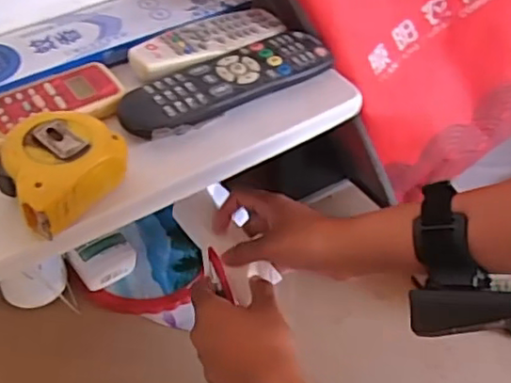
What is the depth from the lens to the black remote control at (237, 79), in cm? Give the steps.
Opposite edges: (120, 124), (324, 47)
Actual size across the line of sight: about 17.3 cm
Apparent size = sqrt((324 - 120)^2 + (124 - 47)^2) = 218 px
Focal length: about 610 px
Distance = focal length * actual size / apparent size = 610 * 17.3 / 218 = 48.4 cm
